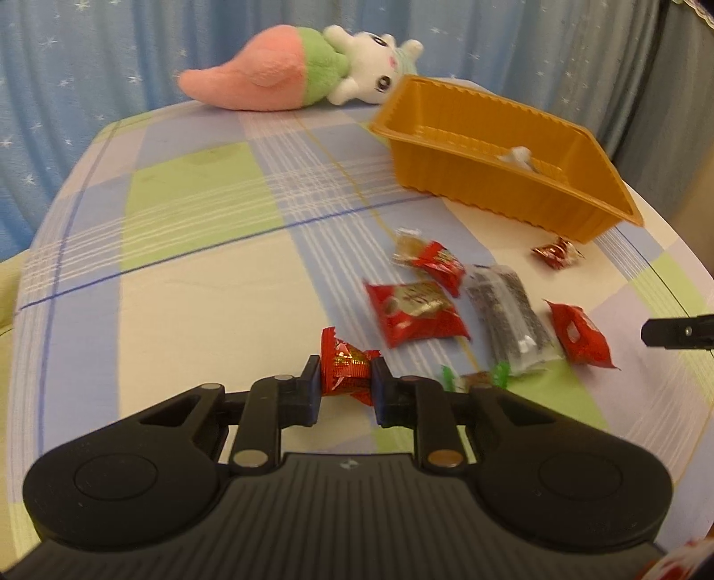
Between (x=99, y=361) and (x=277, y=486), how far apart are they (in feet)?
0.679

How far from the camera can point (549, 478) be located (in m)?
0.048

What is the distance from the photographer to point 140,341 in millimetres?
195

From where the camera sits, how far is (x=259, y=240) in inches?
10.27

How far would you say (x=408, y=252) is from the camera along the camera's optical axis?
244mm

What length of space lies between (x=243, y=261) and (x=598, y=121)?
1.410 m

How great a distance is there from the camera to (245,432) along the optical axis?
69mm

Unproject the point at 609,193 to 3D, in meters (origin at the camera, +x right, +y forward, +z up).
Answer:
(0.283, 0.270, 0.097)

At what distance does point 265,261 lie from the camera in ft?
0.811

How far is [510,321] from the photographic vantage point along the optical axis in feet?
0.638

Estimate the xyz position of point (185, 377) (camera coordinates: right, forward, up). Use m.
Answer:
(-0.101, 0.183, -0.058)

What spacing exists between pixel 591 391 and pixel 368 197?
0.252m

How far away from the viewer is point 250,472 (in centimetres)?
5.6

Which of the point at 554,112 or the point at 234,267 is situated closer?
the point at 234,267

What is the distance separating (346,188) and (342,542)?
0.990ft

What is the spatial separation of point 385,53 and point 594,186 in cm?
34.7

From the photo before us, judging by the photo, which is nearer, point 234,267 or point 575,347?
point 575,347

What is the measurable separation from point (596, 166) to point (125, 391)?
1.668ft

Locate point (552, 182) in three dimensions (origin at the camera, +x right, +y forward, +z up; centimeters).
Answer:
(16.9, 23.1, 8.4)

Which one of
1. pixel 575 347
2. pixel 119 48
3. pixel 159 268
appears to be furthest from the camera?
pixel 119 48

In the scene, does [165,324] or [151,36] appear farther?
[151,36]

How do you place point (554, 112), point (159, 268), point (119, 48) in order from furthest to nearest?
1. point (554, 112)
2. point (119, 48)
3. point (159, 268)

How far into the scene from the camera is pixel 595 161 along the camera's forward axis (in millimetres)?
308
